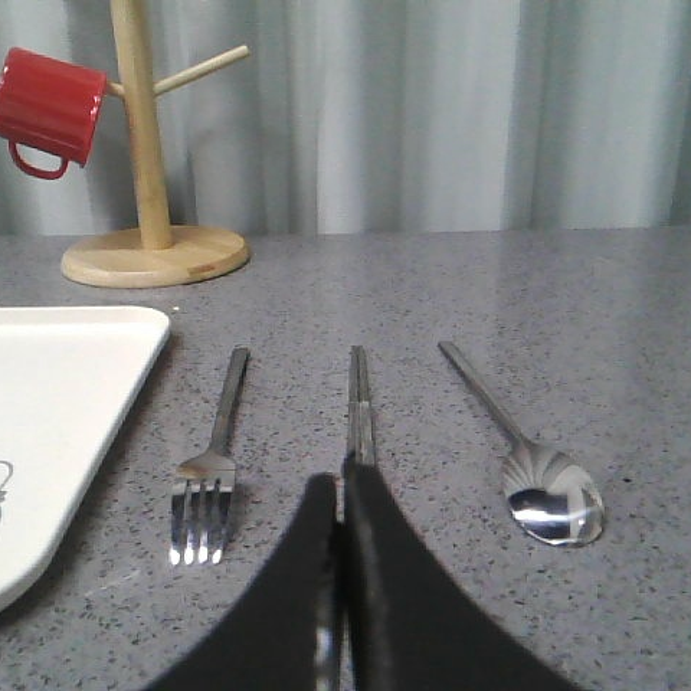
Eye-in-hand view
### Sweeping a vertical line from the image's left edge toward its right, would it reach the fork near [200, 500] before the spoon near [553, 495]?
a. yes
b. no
a

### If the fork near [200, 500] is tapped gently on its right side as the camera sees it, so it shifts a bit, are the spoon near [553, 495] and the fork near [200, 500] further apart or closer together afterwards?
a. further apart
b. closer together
a

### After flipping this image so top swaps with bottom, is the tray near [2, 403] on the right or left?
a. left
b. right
a

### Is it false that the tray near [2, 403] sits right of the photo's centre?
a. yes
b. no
a

